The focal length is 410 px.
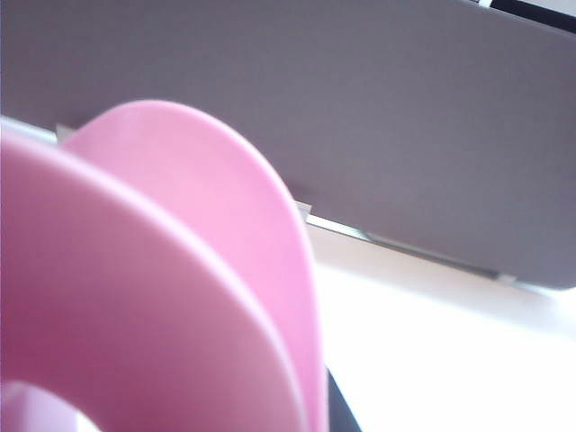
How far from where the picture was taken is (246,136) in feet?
1.868

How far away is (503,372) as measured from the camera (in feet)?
1.575

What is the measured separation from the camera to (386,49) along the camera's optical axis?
0.468m

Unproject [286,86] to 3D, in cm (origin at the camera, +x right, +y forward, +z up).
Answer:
(-0.8, 51.8, 16.2)

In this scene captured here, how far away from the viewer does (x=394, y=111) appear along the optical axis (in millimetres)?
511

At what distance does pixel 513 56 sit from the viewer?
1.464ft

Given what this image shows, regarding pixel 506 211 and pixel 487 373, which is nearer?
pixel 487 373

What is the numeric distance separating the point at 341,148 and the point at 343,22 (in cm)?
15.7

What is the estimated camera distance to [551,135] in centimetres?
49.4

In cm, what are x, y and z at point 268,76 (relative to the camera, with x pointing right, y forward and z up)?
(-3.1, 51.4, 17.4)

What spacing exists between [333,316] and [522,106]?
33.0cm

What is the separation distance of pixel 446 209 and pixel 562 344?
0.239 meters

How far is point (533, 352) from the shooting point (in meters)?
0.528

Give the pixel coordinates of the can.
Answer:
[153, 297]

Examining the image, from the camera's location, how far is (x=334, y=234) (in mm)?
650

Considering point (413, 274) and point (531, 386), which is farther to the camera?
point (413, 274)

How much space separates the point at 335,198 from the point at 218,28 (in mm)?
275
